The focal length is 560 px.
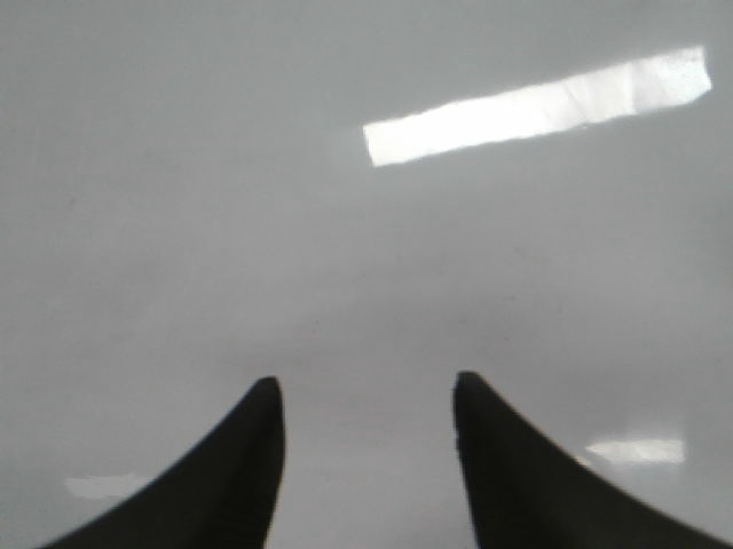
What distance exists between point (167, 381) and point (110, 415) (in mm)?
36

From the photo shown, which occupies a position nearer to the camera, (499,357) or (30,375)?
(499,357)

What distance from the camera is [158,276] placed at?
288mm

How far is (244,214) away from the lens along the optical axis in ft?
0.931

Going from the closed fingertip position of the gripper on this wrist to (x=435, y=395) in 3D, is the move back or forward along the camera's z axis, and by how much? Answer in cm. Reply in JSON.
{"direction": "forward", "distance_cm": 13.6}

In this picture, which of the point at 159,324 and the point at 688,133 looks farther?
the point at 159,324

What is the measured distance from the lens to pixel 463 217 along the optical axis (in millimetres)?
265

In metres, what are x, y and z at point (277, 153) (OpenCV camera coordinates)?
(-0.048, -0.055, 0.285)

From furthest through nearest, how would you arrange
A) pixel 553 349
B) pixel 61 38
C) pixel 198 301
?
pixel 61 38 → pixel 198 301 → pixel 553 349

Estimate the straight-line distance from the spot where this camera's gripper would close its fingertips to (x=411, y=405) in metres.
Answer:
0.143

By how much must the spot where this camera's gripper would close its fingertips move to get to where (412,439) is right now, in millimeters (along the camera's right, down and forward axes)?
(18, 48, 137)

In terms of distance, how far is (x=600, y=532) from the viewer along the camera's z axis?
63mm

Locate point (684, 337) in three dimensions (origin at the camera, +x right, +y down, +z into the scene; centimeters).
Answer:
(13.3, 3.2, 24.1)

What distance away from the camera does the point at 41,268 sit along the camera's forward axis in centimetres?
30.5

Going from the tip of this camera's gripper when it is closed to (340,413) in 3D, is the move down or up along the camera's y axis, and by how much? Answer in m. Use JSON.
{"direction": "down", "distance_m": 0.039}

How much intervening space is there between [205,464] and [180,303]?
0.711ft

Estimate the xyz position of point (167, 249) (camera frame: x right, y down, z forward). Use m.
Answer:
(-0.104, -0.007, 0.289)

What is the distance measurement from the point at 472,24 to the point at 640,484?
22.4 centimetres

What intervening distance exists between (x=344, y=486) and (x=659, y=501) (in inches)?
5.27

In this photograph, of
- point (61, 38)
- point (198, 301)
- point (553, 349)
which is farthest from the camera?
point (61, 38)

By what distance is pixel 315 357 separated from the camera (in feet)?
0.875

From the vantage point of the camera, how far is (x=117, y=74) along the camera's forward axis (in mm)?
312

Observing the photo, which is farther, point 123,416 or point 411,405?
point 123,416

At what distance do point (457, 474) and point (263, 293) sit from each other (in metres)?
0.123

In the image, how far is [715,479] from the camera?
0.764 ft

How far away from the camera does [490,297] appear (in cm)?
25.6

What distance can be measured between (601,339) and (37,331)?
284 mm
